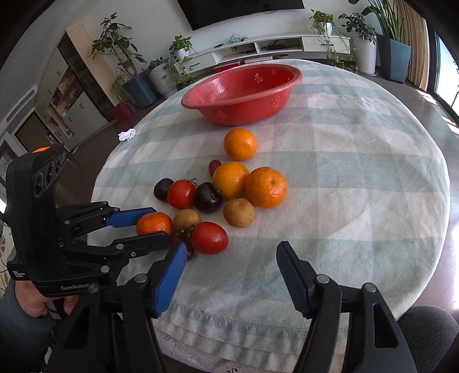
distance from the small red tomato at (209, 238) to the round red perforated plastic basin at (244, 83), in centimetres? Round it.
31
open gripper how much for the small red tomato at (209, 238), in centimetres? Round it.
3
